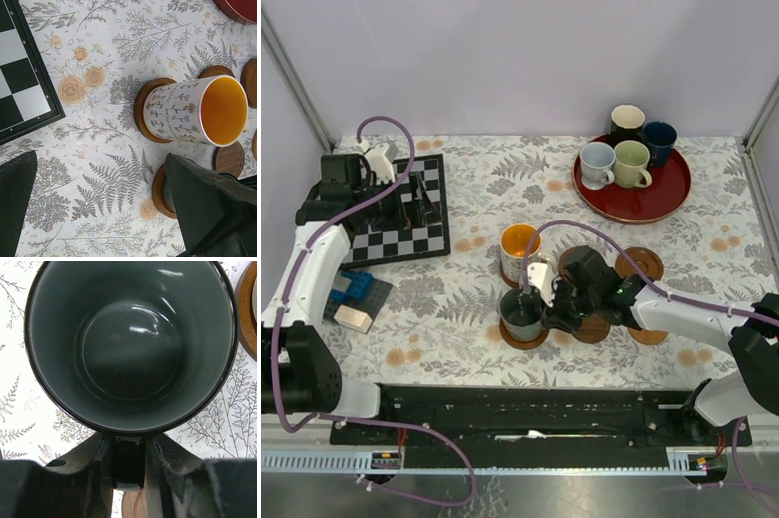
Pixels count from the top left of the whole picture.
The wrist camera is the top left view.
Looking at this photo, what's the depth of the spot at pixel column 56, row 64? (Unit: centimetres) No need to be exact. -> It's roughly 31 centimetres from the lens.
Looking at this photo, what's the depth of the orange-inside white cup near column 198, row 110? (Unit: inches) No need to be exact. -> Roughly 11 inches from the viewpoint.
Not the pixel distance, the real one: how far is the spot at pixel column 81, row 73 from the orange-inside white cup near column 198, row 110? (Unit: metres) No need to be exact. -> Roughly 0.17 metres.
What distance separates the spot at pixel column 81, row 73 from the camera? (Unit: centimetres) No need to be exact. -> 33 centimetres from the camera.
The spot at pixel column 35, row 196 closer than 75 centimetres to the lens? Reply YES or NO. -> YES
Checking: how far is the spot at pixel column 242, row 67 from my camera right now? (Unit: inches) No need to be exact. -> 20 inches or so.
